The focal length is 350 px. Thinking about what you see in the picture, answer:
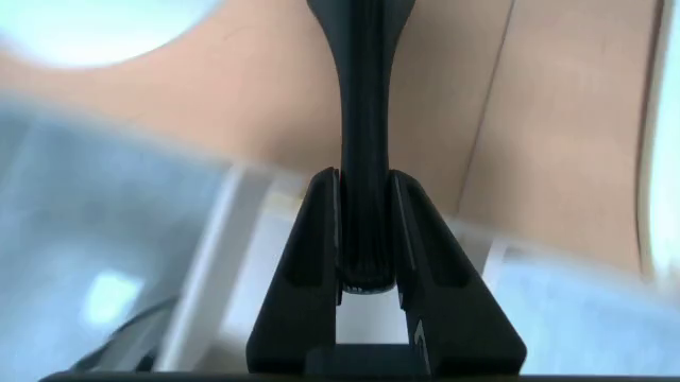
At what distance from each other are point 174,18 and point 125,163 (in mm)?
1045

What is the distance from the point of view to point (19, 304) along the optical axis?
1.065 metres

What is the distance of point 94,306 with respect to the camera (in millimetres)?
1037

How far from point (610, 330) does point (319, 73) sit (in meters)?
1.024

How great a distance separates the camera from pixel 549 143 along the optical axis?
172 mm

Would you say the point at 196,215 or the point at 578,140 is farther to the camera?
the point at 196,215

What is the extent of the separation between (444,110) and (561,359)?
95.5cm

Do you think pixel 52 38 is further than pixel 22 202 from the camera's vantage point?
No

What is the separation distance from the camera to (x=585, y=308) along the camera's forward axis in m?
0.846

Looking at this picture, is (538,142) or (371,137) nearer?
(371,137)

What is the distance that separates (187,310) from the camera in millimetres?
422

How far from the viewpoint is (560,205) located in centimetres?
16.9

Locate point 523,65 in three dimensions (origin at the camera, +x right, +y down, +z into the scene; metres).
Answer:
(0.097, -0.066, 0.180)

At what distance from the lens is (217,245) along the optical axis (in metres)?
0.439

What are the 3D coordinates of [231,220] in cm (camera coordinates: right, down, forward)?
(-14.1, 4.0, 45.7)

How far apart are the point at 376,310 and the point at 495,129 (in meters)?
0.434

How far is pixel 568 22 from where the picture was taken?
18.3 centimetres

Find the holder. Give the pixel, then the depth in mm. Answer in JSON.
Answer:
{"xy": [96, 25], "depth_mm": 164}
